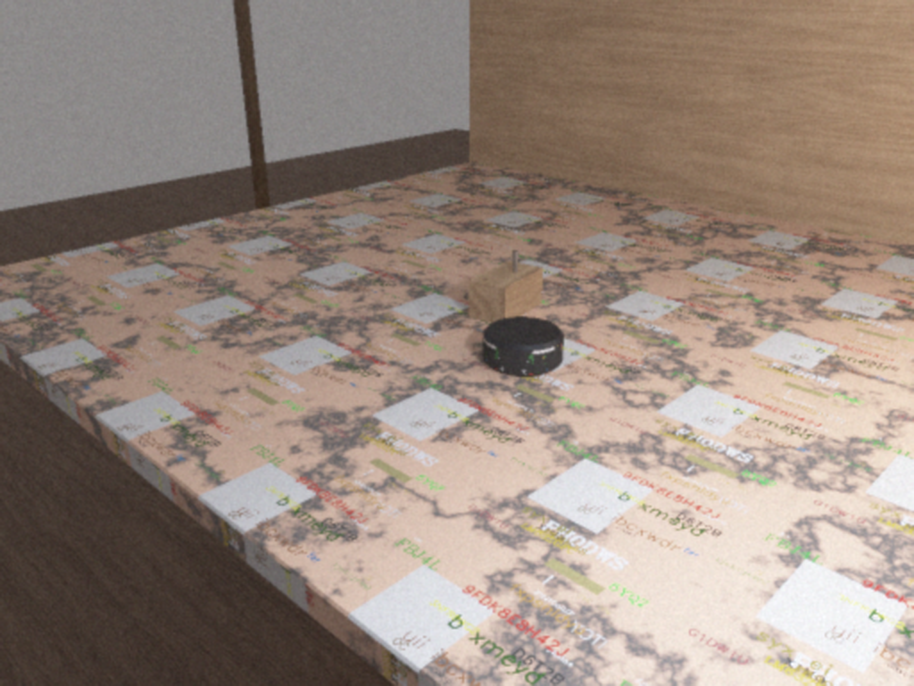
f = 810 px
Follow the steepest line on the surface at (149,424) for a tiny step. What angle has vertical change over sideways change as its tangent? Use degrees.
0
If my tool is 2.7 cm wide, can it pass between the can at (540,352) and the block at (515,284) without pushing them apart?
Yes.
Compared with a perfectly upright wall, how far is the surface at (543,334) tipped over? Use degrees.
88
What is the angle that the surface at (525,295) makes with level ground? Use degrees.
90
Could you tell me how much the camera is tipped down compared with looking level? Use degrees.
24
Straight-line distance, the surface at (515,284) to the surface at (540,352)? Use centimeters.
15.4
